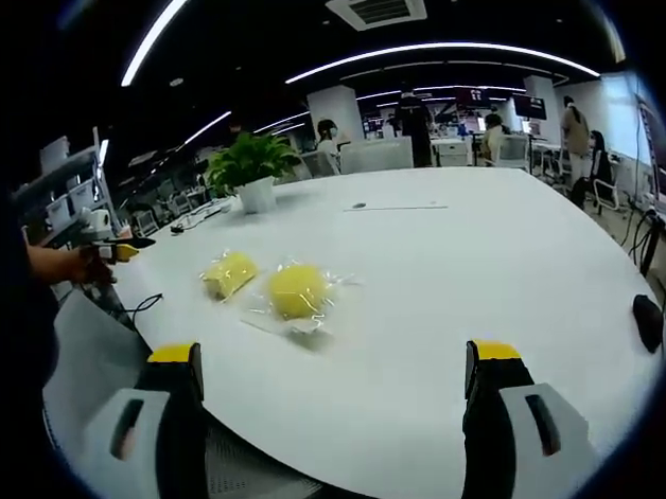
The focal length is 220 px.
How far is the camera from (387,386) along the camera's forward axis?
0.17m

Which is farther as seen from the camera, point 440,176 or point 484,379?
point 440,176

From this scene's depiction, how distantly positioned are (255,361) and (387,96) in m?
6.17

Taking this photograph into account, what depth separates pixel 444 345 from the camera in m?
0.19

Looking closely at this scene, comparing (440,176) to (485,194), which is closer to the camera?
(485,194)

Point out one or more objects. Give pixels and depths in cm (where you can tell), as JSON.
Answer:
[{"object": "squarish block", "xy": [230, 272], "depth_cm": 36.3}, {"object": "potted plant", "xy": [251, 166], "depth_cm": 76.3}, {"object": "rounder block", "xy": [299, 290], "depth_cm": 27.1}, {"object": "thin cable", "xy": [152, 304]}]

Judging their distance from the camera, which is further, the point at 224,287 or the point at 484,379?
the point at 224,287

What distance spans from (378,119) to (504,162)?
413.7cm

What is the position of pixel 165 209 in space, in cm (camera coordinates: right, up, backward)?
(-408.8, 97.8, -429.1)

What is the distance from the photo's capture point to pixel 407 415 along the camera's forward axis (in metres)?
0.14

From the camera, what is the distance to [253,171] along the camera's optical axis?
77.4 centimetres

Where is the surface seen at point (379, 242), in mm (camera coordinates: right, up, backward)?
(88, 14, -422)

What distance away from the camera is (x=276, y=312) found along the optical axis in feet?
0.98

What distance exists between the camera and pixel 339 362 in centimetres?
20.7

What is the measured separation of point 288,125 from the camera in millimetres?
5106

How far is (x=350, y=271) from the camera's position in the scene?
352mm

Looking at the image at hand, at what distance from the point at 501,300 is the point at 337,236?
345 mm
